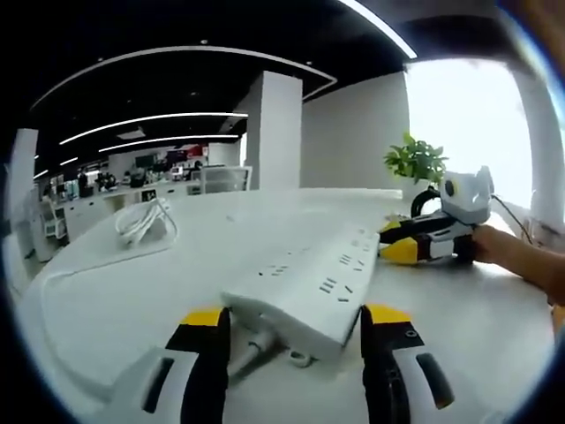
(1) between the spot at x=446, y=242 and the spot at x=147, y=140 which is further from camera
Solution: the spot at x=147, y=140
(2) between the spot at x=356, y=138 and the spot at x=323, y=262 which is further from camera
Solution: the spot at x=356, y=138
(3) between the spot at x=206, y=271 and the spot at x=154, y=322 which is further from camera
Solution: the spot at x=206, y=271
(4) Next, the distance between the spot at x=356, y=138 and the spot at x=147, y=140.
Solution: approx. 5146 millimeters
(5) 150 millimeters: is the spot at x=395, y=321 farther than that from the camera? Reply YES or NO.
Solution: NO
